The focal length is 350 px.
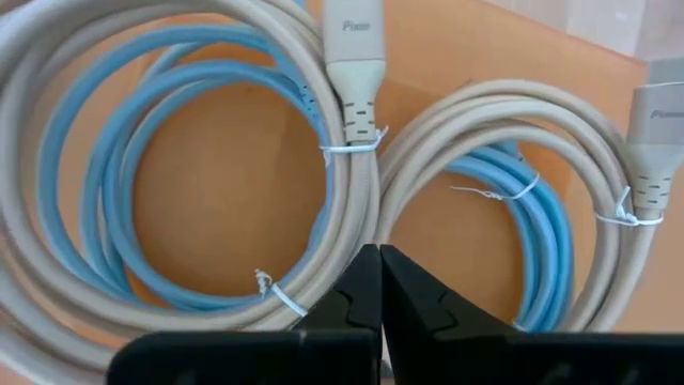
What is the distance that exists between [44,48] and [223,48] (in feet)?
0.244

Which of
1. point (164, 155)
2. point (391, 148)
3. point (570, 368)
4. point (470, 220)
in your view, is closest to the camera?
point (570, 368)

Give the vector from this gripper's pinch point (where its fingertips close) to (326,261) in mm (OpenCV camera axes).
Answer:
(-16, 2, 2)

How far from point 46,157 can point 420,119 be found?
0.136 metres

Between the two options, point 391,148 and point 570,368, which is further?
point 391,148

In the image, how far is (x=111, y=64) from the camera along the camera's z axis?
4.75 inches

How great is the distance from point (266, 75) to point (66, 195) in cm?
10.7

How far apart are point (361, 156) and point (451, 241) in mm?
94

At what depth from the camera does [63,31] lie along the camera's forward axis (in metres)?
0.101

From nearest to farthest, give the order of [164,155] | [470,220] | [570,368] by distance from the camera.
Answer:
[570,368], [164,155], [470,220]

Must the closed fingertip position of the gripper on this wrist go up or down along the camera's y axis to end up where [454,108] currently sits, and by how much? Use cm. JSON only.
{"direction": "up", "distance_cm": 5.2}

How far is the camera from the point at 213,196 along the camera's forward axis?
16.3cm

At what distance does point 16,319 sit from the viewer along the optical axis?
99 mm

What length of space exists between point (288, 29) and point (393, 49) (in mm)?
94

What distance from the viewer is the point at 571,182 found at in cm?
19.6

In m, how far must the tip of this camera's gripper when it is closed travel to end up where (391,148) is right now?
0.042

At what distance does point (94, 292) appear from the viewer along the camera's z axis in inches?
4.46

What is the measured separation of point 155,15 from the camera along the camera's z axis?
10.7 cm

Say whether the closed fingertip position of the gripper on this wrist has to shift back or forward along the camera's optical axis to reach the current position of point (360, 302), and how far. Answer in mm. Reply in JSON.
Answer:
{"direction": "back", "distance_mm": 41}

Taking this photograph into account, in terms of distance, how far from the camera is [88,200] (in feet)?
0.454

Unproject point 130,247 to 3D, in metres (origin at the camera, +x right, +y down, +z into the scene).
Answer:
(-0.091, 0.022, 0.146)

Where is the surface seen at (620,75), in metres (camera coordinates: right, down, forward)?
(0.162, -0.071, 0.201)

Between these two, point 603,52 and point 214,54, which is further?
point 603,52

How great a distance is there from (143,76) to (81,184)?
58 mm

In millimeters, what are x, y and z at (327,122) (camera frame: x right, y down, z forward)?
(-5, -22, 106)

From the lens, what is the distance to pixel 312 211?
0.172 m

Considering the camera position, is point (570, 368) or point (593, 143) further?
point (593, 143)
